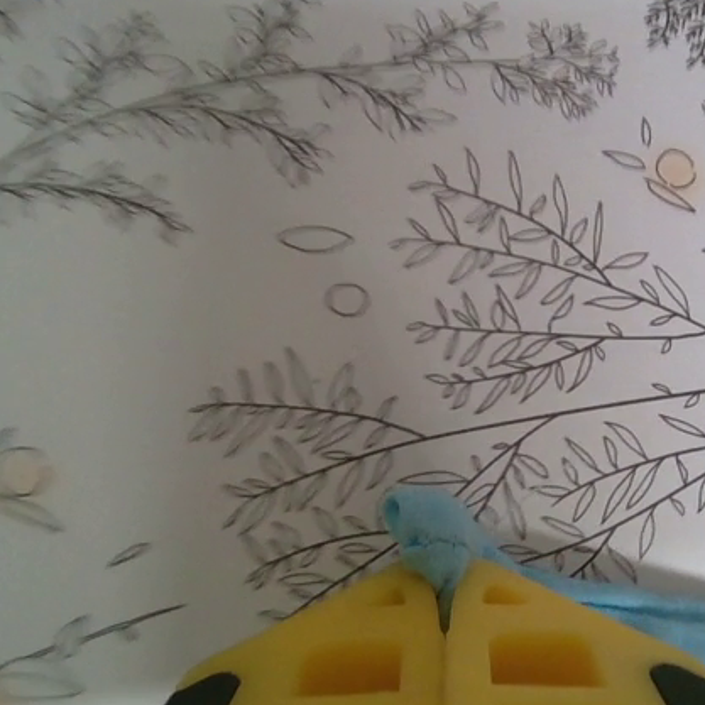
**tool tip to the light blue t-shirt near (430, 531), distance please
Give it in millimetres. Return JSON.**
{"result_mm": 10}

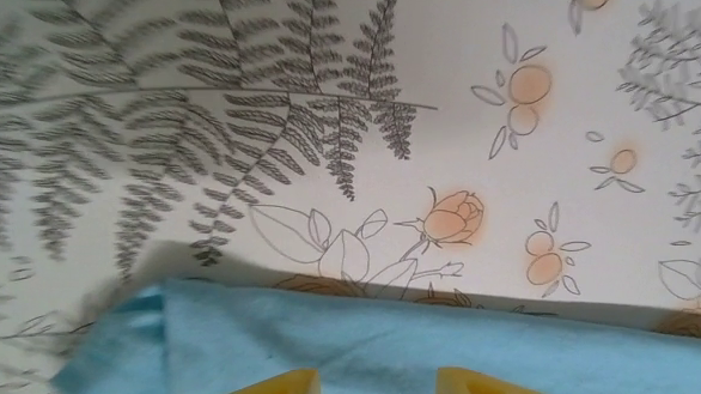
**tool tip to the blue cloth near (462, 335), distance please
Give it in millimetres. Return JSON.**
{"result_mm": 61}

